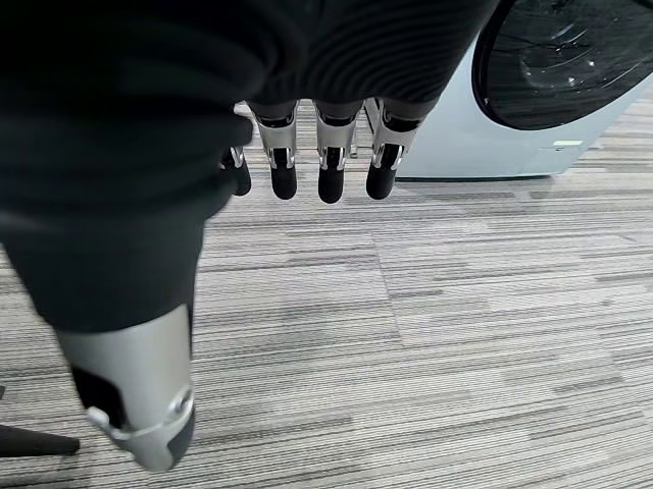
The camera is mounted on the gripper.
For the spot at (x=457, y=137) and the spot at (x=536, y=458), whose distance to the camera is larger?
the spot at (x=457, y=137)
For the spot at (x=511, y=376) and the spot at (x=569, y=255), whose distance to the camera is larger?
the spot at (x=569, y=255)
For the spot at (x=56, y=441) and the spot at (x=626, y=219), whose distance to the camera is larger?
the spot at (x=626, y=219)
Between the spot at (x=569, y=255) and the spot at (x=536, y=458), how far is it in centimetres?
53.9 cm
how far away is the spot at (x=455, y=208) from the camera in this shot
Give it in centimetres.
87.9 cm
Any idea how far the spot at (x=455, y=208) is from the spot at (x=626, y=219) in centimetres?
55.6 cm
